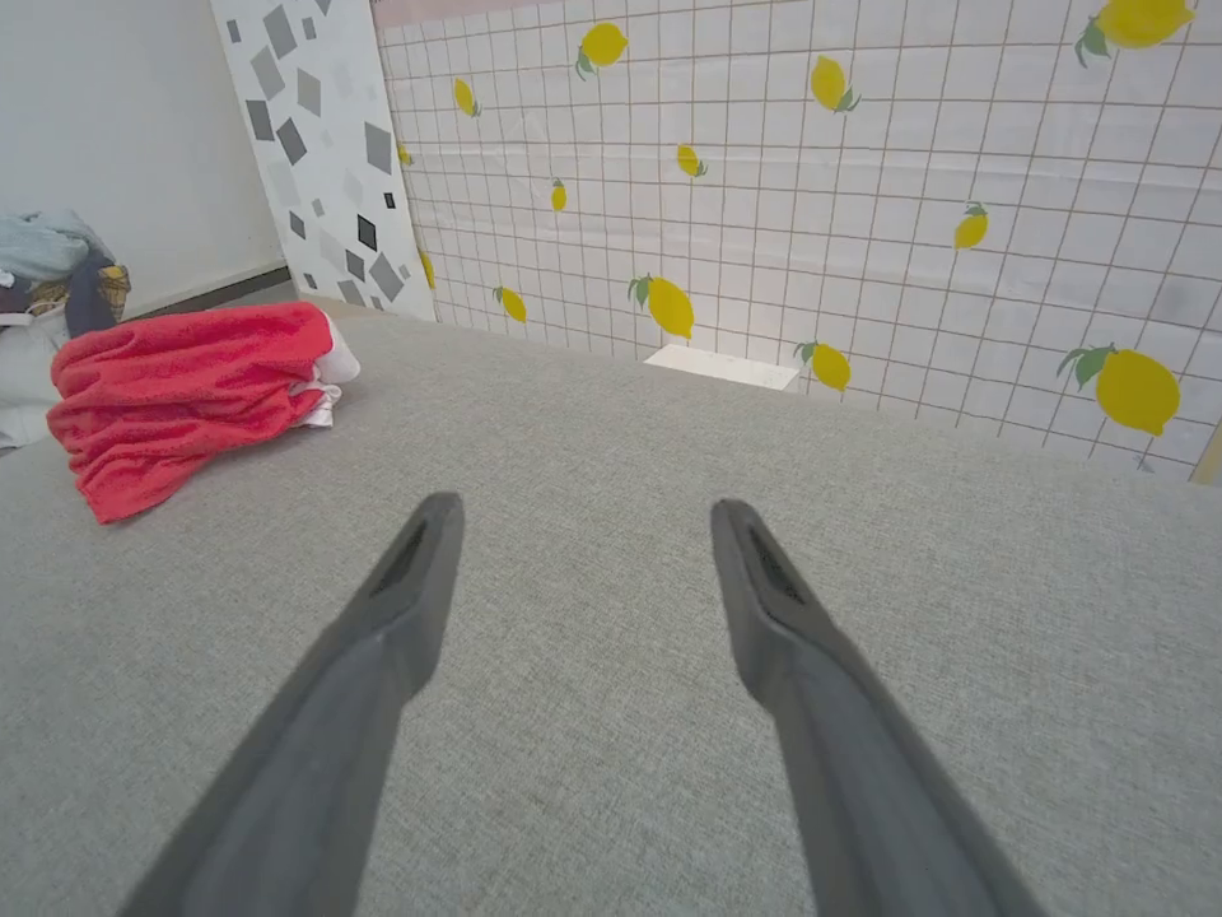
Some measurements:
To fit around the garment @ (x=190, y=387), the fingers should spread 8.4 cm.
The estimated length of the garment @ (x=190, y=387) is 16.6 cm.
